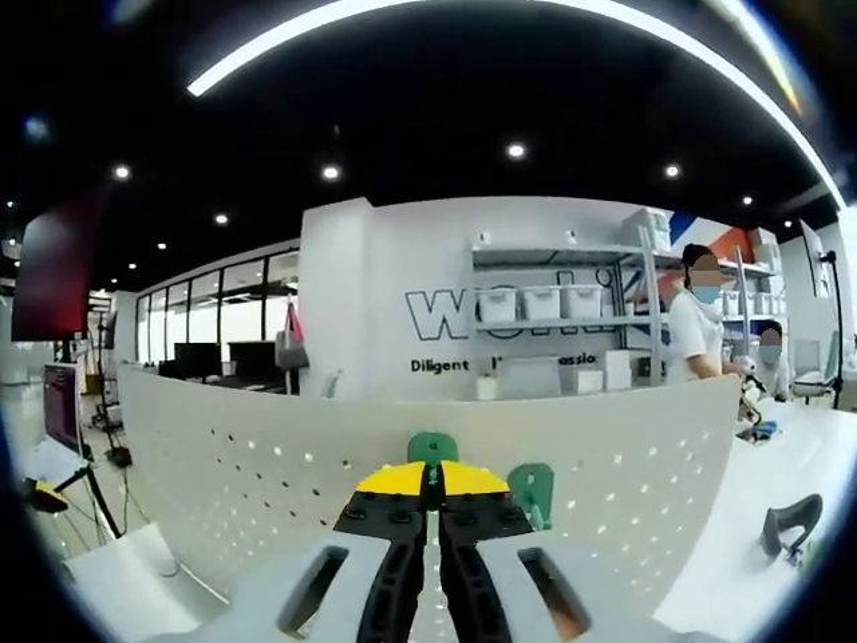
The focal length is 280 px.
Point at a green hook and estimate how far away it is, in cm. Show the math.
Location: (431, 446)
Edge pixels: (407, 448), (457, 448)
Size in pixels = 457 - 407 = 50 px
True size ≈ 2.4 cm
Depth = focal length * true size / size in pixels = 280 * 2.4 / 50 = 13.4 cm
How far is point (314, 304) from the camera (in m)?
2.49
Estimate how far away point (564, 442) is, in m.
0.13
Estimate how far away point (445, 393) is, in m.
2.57
